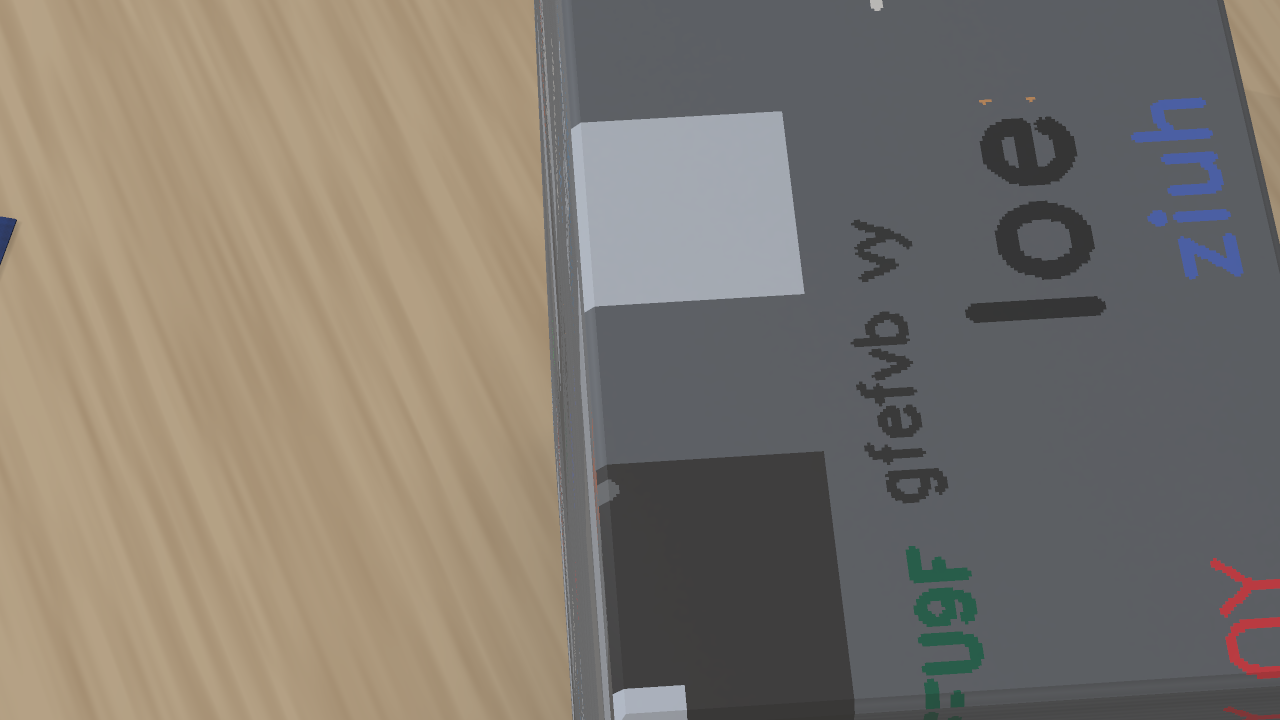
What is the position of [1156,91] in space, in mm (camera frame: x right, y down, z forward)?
(41, -22, 222)

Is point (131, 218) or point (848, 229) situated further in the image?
point (131, 218)

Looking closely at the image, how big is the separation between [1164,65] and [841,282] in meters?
0.034

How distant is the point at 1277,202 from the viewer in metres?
0.581

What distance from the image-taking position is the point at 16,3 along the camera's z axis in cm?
60.7

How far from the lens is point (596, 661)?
0.248m

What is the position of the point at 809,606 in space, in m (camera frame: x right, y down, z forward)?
(0.012, 0.018, 0.198)

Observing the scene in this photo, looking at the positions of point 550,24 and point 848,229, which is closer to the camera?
point 848,229

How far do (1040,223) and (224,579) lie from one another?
342 mm

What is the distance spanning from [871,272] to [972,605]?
29mm

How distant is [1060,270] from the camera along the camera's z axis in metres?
0.213

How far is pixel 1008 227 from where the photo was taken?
8.47 inches

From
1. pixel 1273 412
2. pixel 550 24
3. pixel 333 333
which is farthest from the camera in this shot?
pixel 333 333

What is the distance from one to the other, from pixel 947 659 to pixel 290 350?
0.378m

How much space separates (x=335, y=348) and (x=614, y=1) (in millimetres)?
342

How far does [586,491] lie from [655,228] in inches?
1.54

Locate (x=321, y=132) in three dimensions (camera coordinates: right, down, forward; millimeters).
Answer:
(-68, -48, 590)

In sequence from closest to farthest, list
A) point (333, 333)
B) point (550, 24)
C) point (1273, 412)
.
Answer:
point (1273, 412) → point (550, 24) → point (333, 333)

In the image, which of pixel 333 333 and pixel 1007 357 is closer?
pixel 1007 357

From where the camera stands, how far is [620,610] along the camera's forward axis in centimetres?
19.8

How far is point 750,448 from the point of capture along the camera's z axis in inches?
8.06

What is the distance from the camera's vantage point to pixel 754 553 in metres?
0.200

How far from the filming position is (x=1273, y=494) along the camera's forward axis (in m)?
0.203
